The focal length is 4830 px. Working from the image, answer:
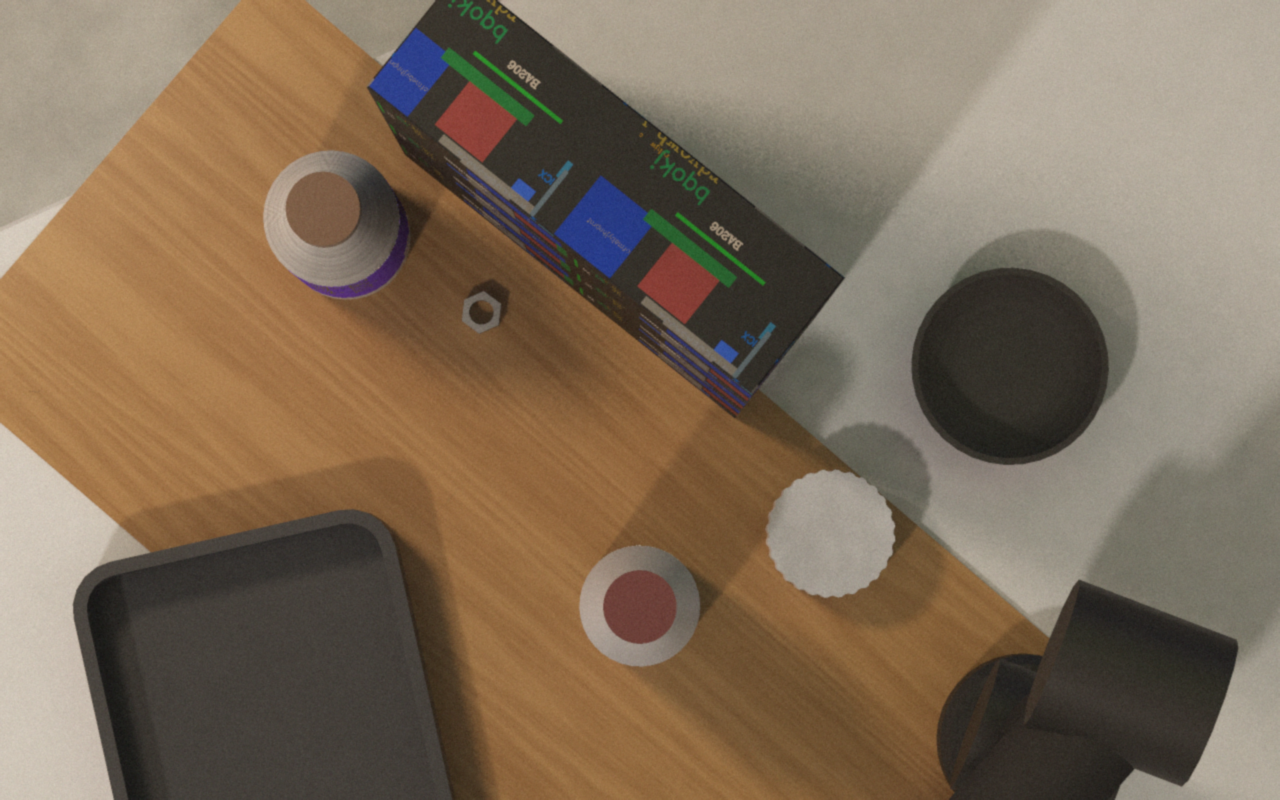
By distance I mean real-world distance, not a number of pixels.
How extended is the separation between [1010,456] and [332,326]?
30.1 centimetres

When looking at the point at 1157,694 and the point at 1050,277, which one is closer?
the point at 1157,694

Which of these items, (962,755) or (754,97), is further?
(754,97)

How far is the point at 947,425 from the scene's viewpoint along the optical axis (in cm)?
209.5

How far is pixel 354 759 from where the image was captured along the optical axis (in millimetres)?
2102

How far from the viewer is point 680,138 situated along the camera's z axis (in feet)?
6.95

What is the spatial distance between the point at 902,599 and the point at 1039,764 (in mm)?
350

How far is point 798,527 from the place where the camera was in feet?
6.82

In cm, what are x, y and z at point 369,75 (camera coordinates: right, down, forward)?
(-11.8, -14.2, 211.5)

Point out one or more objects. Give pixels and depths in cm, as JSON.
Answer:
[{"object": "box", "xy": [601, 197], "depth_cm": 180.5}, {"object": "bowl", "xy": [1010, 366], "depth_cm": 211.0}]

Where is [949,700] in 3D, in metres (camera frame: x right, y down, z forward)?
(0.133, 0.130, 2.083)

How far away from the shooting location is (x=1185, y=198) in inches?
83.31

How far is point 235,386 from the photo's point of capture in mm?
2110

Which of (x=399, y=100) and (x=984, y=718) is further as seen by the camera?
(x=984, y=718)

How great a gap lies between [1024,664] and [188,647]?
0.36 meters

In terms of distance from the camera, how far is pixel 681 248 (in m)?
1.80

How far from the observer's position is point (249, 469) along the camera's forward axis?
2.11 metres

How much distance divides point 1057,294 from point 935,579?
135 millimetres
